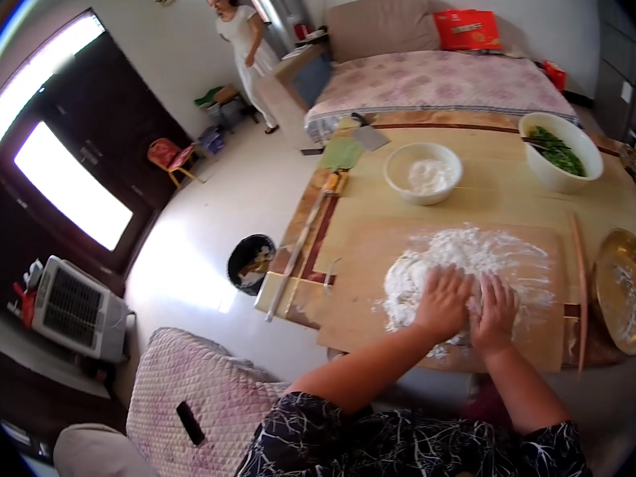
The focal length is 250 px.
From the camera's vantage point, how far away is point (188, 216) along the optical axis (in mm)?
1931

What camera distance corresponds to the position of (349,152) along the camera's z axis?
83.6 cm

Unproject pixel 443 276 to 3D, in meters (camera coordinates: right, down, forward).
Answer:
(0.215, 0.067, 0.380)

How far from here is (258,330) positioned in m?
1.659

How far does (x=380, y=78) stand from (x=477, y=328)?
1.458 meters

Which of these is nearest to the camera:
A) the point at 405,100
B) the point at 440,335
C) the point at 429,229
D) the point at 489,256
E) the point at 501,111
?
the point at 440,335

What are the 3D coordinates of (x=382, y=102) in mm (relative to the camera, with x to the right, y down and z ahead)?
(336, -714, 1111)

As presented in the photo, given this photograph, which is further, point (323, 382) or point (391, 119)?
point (391, 119)

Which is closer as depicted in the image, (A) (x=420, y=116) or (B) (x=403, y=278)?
(B) (x=403, y=278)

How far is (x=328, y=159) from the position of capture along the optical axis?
2.823 feet

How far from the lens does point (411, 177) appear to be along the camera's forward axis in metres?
0.621

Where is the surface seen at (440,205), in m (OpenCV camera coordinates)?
(0.314, -0.085, 0.566)

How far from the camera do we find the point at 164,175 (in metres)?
2.245

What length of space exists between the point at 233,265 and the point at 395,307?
83.6 centimetres

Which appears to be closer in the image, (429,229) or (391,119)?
(429,229)

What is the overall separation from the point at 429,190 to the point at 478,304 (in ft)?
1.131

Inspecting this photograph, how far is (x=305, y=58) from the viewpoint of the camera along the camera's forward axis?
1.325 meters

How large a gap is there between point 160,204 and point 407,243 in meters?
2.646

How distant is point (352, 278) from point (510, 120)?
2.858 feet

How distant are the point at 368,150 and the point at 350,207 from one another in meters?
0.261

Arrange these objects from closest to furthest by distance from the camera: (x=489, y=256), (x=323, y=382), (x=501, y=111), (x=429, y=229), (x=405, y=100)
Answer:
(x=323, y=382)
(x=489, y=256)
(x=429, y=229)
(x=501, y=111)
(x=405, y=100)

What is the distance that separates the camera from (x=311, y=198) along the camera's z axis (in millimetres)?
772

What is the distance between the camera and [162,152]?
6.734 ft
